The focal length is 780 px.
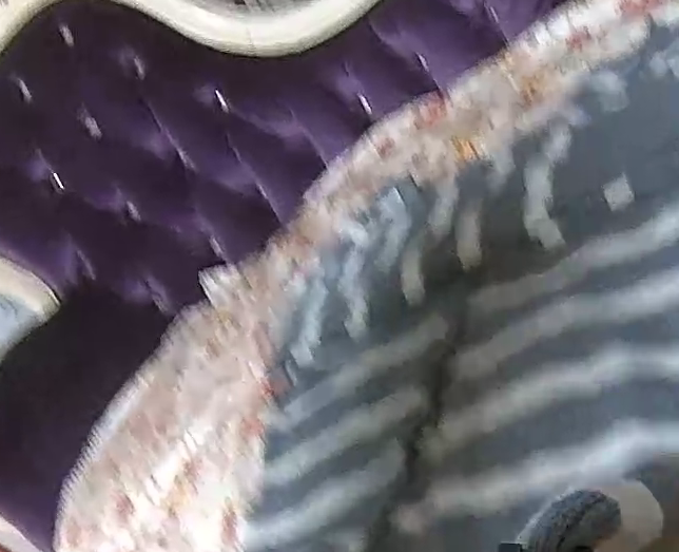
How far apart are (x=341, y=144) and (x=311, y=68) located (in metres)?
0.092

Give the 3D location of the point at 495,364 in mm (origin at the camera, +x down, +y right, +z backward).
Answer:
(36, 63, -317)

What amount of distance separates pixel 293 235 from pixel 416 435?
0.504 m

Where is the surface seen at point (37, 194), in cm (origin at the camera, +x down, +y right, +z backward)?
(-11.6, -41.0, -100.3)

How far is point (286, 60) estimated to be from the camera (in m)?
0.863

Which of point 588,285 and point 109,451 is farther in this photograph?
point 109,451

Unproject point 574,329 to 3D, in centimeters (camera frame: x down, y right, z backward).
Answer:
(2.0, 9.0, -29.3)

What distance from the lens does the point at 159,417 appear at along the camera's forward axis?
2.501 ft

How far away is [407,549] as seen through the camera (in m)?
0.279

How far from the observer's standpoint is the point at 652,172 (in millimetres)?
325

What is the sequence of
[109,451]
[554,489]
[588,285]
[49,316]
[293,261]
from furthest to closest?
[49,316] → [109,451] → [293,261] → [588,285] → [554,489]

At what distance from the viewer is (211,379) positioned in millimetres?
694

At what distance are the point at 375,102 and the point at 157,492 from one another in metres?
0.447

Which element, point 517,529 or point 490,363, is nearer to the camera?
point 517,529

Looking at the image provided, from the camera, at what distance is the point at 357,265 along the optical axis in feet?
1.632

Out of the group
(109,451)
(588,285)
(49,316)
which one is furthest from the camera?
(49,316)

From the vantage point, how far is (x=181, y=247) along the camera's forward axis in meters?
1.012

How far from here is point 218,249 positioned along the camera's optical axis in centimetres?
100.3

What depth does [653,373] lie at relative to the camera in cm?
24.2

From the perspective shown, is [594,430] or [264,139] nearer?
[594,430]

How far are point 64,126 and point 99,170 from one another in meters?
0.077

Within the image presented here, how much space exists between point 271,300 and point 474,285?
1.189 ft

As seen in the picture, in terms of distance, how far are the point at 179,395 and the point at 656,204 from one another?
0.542 m
